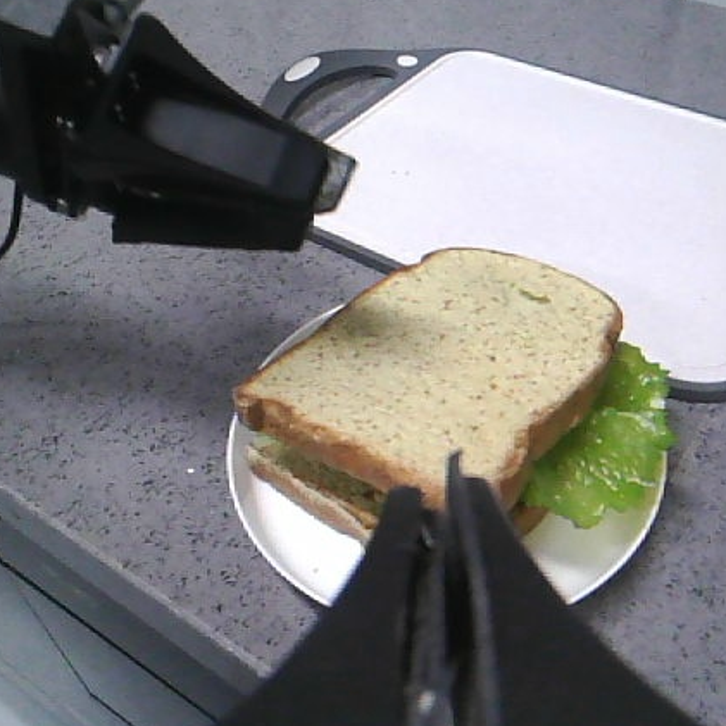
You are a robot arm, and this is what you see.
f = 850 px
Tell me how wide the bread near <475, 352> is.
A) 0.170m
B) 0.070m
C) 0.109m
C
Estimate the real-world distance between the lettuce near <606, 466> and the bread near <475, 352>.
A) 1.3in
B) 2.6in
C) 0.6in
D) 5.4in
B
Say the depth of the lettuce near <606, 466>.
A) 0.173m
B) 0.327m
B
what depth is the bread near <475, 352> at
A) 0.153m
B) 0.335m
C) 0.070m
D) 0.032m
B
